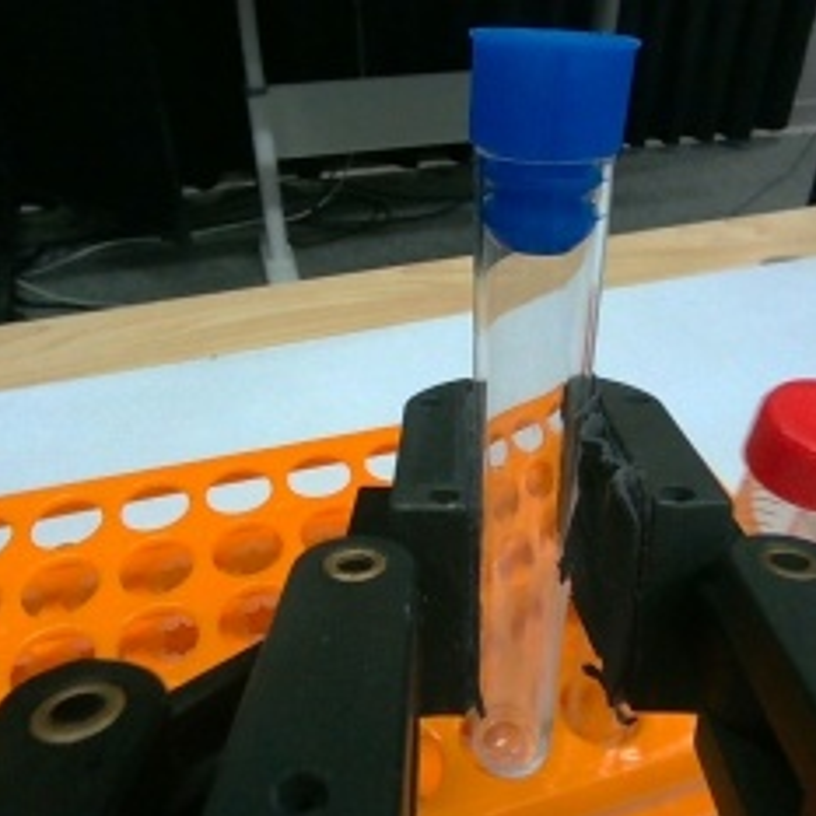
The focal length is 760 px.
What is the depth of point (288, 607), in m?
0.065
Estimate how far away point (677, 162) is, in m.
2.274
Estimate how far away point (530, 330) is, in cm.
7.1
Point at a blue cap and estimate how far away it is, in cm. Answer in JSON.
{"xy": [551, 75], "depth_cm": 5.9}
